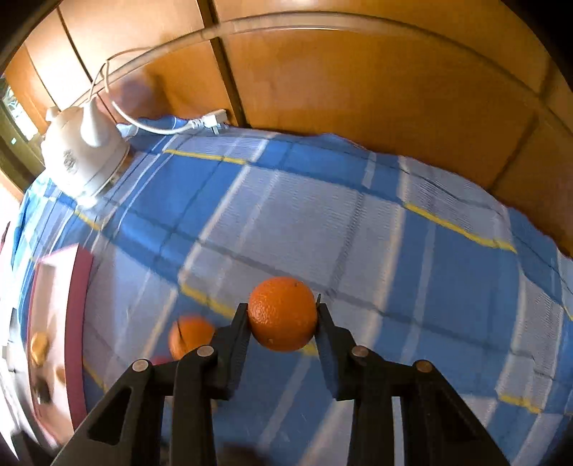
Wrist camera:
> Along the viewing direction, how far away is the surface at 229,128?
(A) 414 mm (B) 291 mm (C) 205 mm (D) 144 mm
(B) 291 mm
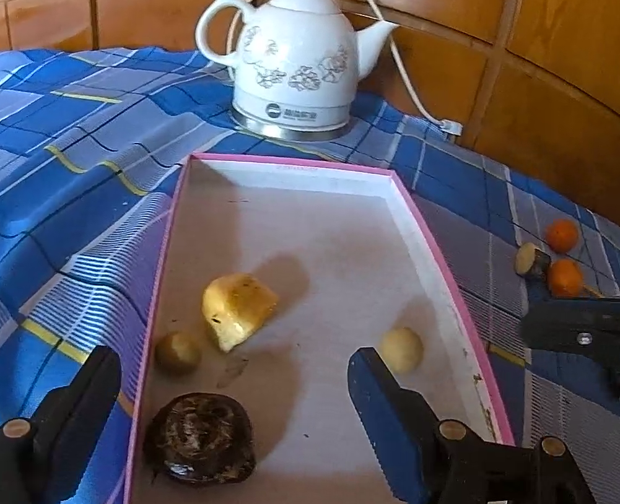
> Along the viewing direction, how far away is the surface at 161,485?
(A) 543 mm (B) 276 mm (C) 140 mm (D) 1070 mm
(C) 140 mm
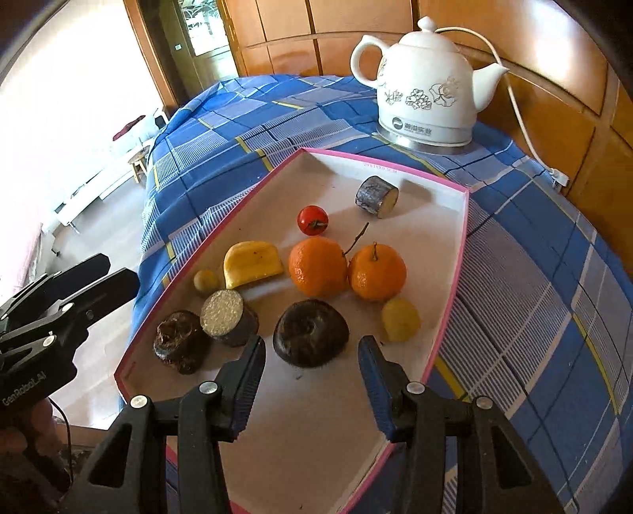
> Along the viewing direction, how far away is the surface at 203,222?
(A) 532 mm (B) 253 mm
(B) 253 mm
